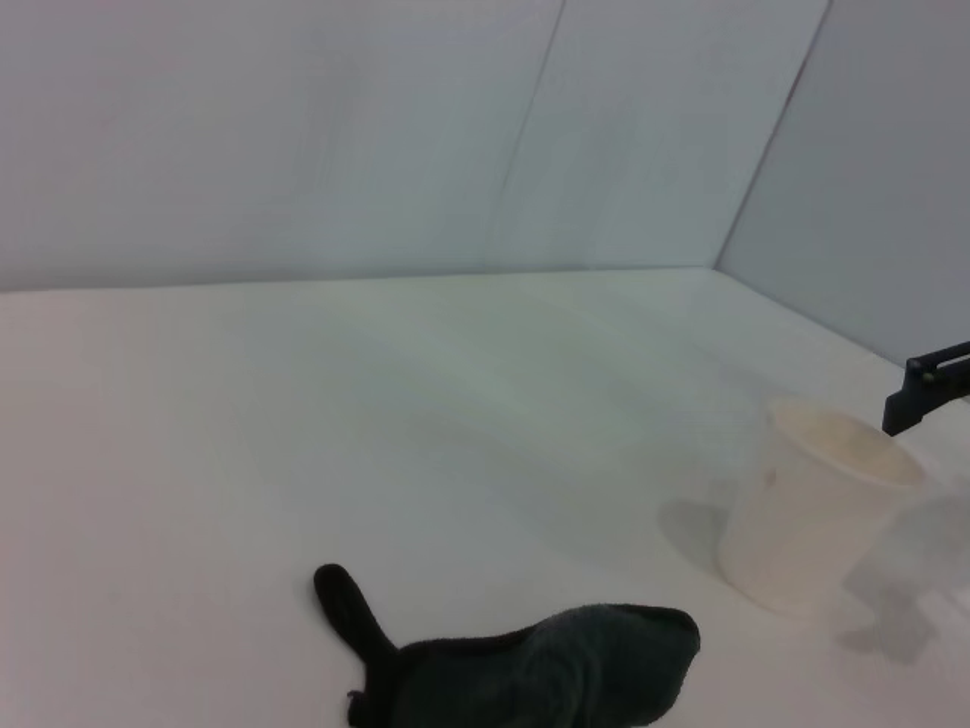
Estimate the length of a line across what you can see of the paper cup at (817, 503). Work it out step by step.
True size ≈ 9.8 cm
Edge pixels: (766, 607), (860, 420)
Size in pixels = √((860 − 766)² + (607 − 420)²) = 209 px
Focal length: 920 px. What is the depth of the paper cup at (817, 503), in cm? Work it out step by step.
Depth = focal length × true size / size in pixels = 920 × 9.8 / 209 = 43.1 cm
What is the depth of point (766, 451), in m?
0.413
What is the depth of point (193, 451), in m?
0.380
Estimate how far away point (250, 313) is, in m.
0.513
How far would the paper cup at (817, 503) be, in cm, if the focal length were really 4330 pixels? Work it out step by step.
Depth = focal length × true size / size in pixels = 4330 × 9.8 / 209 = 203.0 cm
